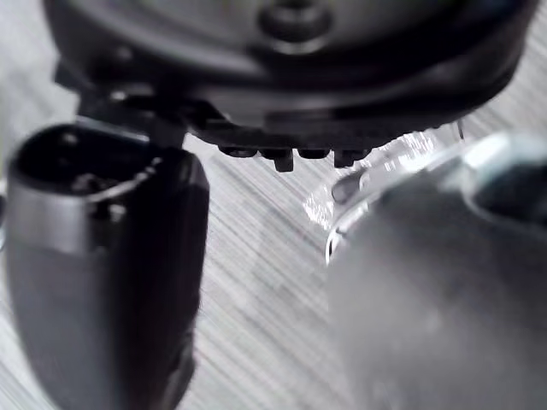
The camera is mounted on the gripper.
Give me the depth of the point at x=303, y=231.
0.551 meters

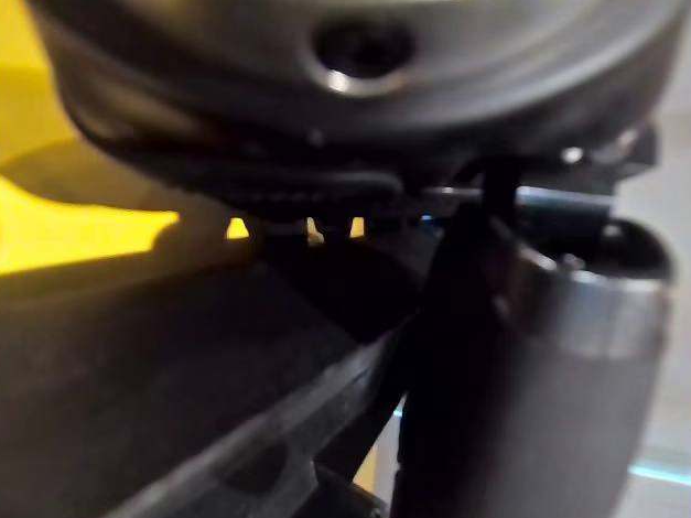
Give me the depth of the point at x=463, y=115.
0.046 meters

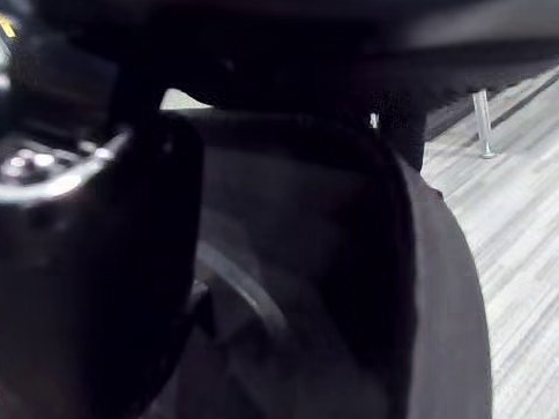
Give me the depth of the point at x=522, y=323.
0.685 meters

